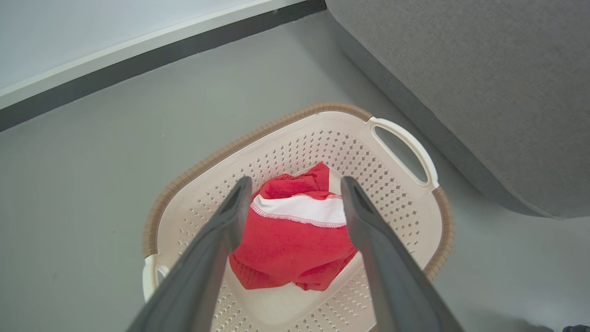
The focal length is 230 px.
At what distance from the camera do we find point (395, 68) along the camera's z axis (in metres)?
0.36

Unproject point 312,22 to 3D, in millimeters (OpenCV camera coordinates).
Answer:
(39, -379, 548)

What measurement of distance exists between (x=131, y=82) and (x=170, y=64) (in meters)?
0.08

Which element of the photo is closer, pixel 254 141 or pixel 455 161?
pixel 254 141

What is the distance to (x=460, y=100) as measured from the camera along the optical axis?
30.2 centimetres

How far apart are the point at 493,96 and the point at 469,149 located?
0.280ft

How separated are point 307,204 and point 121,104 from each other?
1.302ft

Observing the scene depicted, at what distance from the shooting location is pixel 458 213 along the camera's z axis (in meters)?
0.42

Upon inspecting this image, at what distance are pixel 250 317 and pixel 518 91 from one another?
43.1 cm

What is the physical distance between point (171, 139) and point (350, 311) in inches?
15.30

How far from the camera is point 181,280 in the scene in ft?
0.20

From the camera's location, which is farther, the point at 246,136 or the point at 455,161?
the point at 455,161

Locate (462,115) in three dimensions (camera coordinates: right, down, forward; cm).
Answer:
(23.5, -8.5, 31.1)

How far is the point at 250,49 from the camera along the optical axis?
1.635ft

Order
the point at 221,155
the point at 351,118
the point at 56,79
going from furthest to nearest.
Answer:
1. the point at 56,79
2. the point at 351,118
3. the point at 221,155

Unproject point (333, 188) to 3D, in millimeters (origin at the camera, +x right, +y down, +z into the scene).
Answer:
(63, 24, 384)

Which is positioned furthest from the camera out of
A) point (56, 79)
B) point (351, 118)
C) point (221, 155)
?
point (56, 79)

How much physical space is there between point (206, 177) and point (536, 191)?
42.5 cm

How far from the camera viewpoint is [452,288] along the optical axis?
369 mm

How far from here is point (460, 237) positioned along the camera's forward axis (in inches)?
15.91

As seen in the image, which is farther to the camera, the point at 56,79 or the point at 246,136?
the point at 56,79

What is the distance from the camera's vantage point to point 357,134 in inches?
12.26

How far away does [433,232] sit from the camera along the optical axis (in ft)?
0.81
